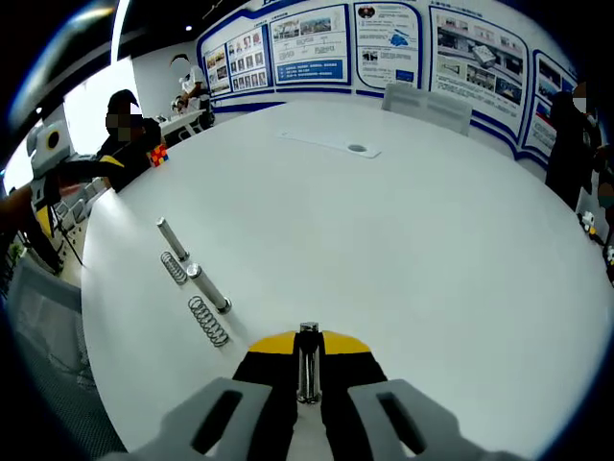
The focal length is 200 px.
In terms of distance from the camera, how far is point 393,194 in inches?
10.70

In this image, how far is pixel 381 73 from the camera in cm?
140.7

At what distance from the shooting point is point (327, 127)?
52.4cm

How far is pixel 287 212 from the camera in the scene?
0.25 meters

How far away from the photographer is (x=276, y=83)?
2201 mm

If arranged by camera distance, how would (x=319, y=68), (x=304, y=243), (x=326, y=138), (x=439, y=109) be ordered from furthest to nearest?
(x=319, y=68) > (x=439, y=109) > (x=326, y=138) > (x=304, y=243)

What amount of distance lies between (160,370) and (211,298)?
9.5 centimetres

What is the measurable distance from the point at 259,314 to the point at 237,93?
3.88m

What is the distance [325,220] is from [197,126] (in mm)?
2480

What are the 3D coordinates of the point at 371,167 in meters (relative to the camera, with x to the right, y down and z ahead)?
(0.108, -0.123, 0.333)

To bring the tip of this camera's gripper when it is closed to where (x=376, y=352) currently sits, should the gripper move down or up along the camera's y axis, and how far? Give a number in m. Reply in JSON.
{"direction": "down", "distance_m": 0.027}

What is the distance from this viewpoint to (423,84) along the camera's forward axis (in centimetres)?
124.3

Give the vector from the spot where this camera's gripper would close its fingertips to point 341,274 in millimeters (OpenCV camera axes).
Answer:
(24, -27, 60)

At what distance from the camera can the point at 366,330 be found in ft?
0.48

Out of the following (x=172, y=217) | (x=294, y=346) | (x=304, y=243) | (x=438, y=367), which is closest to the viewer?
(x=294, y=346)

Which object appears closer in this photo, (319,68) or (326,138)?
(326,138)

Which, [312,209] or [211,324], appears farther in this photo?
[312,209]

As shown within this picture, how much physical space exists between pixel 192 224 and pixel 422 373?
31.4 centimetres

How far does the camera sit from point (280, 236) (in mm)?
223

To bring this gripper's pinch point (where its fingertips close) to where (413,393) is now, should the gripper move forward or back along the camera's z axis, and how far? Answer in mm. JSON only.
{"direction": "back", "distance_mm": 81}

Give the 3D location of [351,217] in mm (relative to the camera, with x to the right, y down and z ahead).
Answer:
(49, -24, 240)

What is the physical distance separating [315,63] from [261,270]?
2.54 metres

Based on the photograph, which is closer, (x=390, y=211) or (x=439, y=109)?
(x=390, y=211)

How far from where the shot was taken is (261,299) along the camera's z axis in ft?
0.56

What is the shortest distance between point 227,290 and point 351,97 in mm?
2326

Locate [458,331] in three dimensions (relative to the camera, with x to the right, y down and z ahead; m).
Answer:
(0.131, 0.084, 0.130)

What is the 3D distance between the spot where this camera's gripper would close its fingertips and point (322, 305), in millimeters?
39
